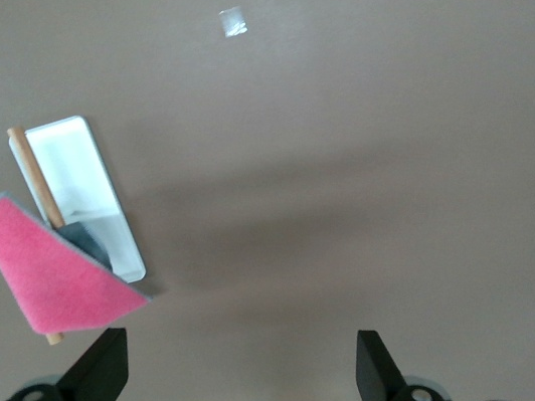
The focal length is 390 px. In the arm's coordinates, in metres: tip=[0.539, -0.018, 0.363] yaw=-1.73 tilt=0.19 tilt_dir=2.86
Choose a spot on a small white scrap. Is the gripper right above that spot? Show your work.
Small white scrap: at (232, 20)
Where the gripper would land: (267, 159)
Offset right in the picture: about -0.039 m
Offset up in the picture: about 0.173 m
Picture right, in the arm's axes = (cos(yaw), sin(yaw)) = (cos(-1.73), sin(-1.73)) = (-0.159, -0.987)
Picture up, in the arm's axes = (-sin(yaw), cos(yaw)) = (0.987, -0.159)
Move = offset right * picture right + offset up * picture up = -0.039 * (-0.159, -0.987) + 0.173 * (0.987, -0.159) = (0.177, 0.011) m
Goal = tip + move = (0.539, -0.018) + (0.177, 0.011) = (0.716, -0.007) m
Distance to move = sqrt(0.177^2 + 0.011^2) = 0.177 m
Lined up (within 0.02 m)? 0.177 >= 0.02, so no
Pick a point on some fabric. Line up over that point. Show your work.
Fabric: at (65, 291)
Where the gripper would land: (267, 159)
Offset right in the picture: about -0.230 m
Offset up in the picture: about -0.127 m
Picture right, in the arm's axes = (cos(yaw), sin(yaw)) = (cos(-1.73), sin(-1.73)) = (-0.159, -0.987)
Picture up, in the arm's axes = (-sin(yaw), cos(yaw)) = (0.987, -0.159)
Move = offset right * picture right + offset up * picture up = -0.230 * (-0.159, -0.987) + (-0.127) * (0.987, -0.159) = (-0.089, 0.247) m
Goal = tip + move = (0.539, -0.018) + (-0.089, 0.247) = (0.450, 0.229) m
Distance to move = sqrt((-0.089)^2 + 0.247^2) = 0.263 m
Lined up before moving (within 0.02 m)? 0.263 >= 0.02, so no
